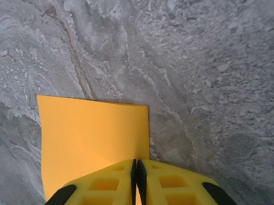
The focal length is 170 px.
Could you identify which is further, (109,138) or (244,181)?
(109,138)

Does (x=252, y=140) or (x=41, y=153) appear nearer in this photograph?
(x=252, y=140)

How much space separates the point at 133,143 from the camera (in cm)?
9.1

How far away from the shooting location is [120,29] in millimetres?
83

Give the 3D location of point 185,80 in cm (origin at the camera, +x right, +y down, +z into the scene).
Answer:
(2.1, -1.0, 7.2)

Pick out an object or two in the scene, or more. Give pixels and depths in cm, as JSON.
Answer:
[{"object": "desk", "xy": [192, 64], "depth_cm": 7.0}, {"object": "sheet", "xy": [94, 132], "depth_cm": 10.4}]

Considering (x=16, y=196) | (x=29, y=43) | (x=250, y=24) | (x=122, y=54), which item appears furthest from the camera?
(x=16, y=196)

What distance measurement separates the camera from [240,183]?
0.070m

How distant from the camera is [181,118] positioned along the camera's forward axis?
0.251 feet

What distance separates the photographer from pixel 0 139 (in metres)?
0.176

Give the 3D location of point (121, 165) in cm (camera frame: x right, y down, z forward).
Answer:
(-0.8, 3.0, 8.1)

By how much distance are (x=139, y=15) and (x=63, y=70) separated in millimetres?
61

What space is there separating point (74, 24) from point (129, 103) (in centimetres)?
5.7

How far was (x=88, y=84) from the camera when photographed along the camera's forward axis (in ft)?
0.329

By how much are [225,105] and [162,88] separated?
0.027m

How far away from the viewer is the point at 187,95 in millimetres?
73

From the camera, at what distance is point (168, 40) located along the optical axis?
0.072m

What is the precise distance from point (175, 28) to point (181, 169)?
0.062 metres
